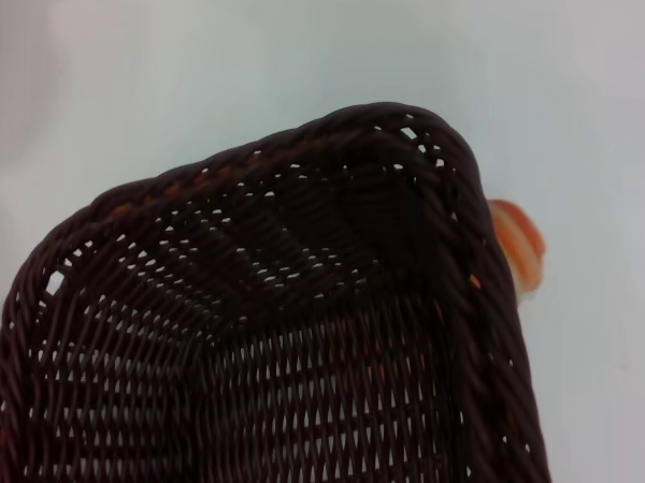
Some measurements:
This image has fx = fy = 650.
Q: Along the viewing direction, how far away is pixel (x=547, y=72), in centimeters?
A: Close to 36.4 cm.
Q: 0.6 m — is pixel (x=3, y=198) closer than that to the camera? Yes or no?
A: Yes.
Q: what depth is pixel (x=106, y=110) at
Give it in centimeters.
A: Approximately 42.2 cm.
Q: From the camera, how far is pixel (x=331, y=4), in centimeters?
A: About 40.4 cm from the camera.
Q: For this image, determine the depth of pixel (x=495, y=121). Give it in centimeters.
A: Around 36.5 cm.
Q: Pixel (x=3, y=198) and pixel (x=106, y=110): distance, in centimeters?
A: It comes to 8.7 cm.
